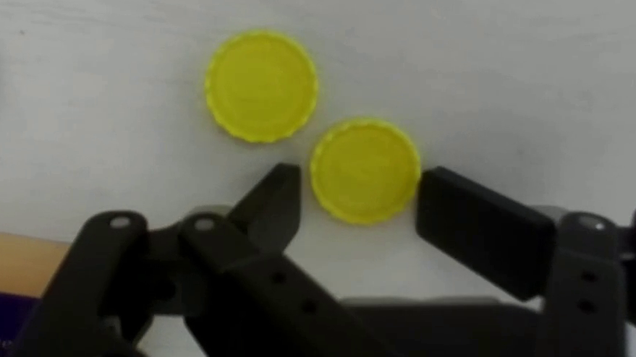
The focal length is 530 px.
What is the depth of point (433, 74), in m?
0.15
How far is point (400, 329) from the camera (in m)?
0.09
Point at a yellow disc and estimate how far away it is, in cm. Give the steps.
Pixel: (366, 172)
Opposite edges: (309, 171), (420, 171)
Size in the image = 420 − 309 = 111 px
True size ≈ 3.2 cm
Depth = focal length × true size / size in the image = 530 × 3.2 / 111 = 15.3 cm
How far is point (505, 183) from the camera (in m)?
0.14
